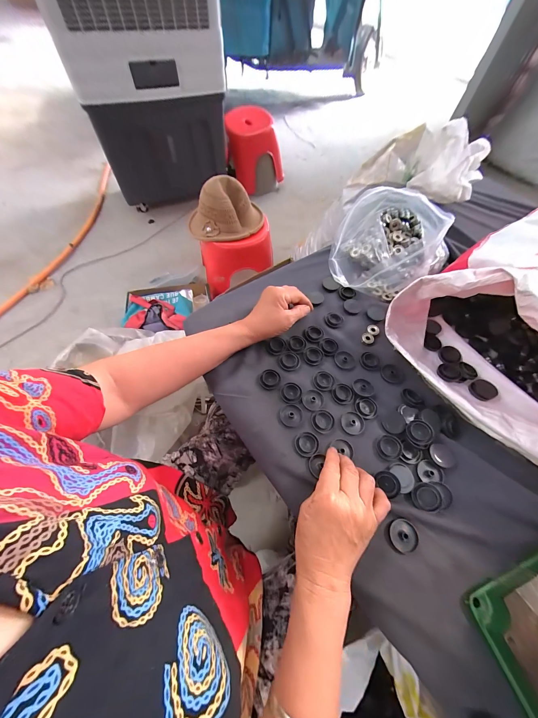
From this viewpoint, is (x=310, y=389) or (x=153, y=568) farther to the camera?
(x=310, y=389)

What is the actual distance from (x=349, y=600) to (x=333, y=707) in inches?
2.76

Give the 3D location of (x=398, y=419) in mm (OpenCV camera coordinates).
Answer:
(192, 90, 379)

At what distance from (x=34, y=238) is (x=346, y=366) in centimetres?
169.2

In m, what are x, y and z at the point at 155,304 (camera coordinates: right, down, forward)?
(-0.412, -0.197, 0.922)

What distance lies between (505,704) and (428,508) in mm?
162

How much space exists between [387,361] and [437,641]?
33.1cm

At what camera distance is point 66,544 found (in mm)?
168

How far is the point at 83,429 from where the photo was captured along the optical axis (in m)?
0.29

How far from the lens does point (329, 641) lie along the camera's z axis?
22.7cm

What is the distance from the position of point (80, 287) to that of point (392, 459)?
4.377ft

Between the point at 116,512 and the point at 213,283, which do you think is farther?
the point at 213,283

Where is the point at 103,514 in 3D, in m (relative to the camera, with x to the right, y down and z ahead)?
(-0.136, 0.127, 0.209)

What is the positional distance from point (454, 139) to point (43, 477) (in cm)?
88.8

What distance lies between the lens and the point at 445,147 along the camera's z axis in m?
0.56

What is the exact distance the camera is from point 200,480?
1.360ft

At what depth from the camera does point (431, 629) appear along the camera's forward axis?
26.5 centimetres

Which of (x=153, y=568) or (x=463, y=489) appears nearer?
(x=153, y=568)

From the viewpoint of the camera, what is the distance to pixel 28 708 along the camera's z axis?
4.44 inches

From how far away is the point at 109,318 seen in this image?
1058 mm

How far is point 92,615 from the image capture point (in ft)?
0.51

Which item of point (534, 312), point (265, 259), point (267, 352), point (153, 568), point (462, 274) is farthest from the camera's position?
point (265, 259)

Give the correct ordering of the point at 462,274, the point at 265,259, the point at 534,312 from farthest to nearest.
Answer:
the point at 265,259
the point at 462,274
the point at 534,312
